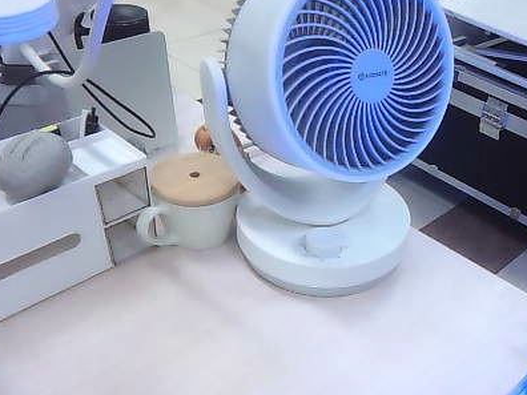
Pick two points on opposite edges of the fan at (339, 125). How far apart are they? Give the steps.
Real size ≈ 22.9 cm
Opposite edges: (215, 139), (441, 115)
Size in the image = √((441 − 215)² + (139 − 115)²) = 227 px
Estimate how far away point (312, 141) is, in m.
0.55
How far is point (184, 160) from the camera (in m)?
0.71
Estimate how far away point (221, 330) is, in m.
0.63
